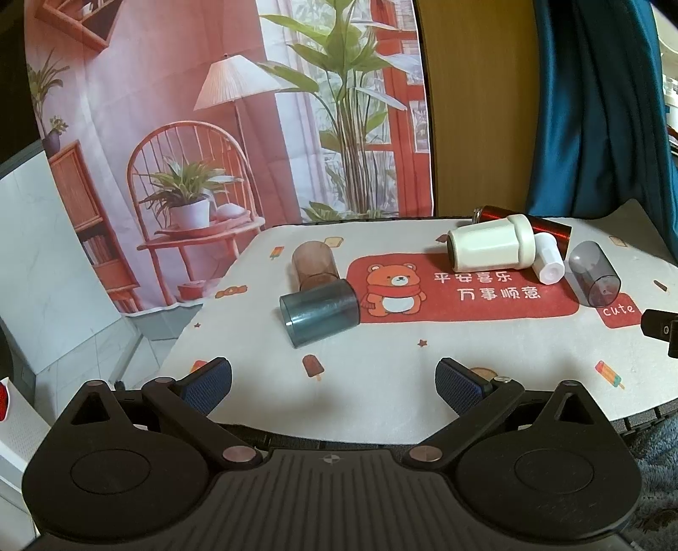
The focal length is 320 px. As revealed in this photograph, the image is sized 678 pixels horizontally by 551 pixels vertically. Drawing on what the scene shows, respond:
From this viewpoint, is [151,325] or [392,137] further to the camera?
[151,325]

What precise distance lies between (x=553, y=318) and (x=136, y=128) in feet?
3.457

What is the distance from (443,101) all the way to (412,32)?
203 mm

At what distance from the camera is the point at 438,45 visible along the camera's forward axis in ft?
1.879

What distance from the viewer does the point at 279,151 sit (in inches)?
30.69

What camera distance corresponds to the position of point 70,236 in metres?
1.091

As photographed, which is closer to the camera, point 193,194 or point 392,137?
point 392,137

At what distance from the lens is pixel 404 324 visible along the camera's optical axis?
16.42 inches

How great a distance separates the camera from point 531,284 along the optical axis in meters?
0.433

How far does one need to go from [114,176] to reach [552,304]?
1134 mm

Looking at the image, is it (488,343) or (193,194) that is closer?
(488,343)

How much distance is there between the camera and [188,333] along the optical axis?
46.4cm

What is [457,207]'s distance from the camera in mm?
809

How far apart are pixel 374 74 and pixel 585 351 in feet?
2.418

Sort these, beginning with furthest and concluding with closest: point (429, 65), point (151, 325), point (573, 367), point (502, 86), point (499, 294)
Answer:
point (151, 325)
point (429, 65)
point (502, 86)
point (499, 294)
point (573, 367)

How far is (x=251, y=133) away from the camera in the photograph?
74.4 centimetres

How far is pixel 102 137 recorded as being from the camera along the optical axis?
2.274ft

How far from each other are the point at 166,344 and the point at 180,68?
1.045 meters

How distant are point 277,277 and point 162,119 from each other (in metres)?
0.593

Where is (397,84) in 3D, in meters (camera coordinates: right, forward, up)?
(0.163, 0.673, 0.504)

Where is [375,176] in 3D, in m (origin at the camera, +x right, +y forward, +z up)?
(0.113, 0.816, 0.294)

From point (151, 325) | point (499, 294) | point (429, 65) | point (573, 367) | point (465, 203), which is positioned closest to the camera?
point (573, 367)

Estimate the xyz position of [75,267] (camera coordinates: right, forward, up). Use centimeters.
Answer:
(-125.8, 117.1, 8.7)
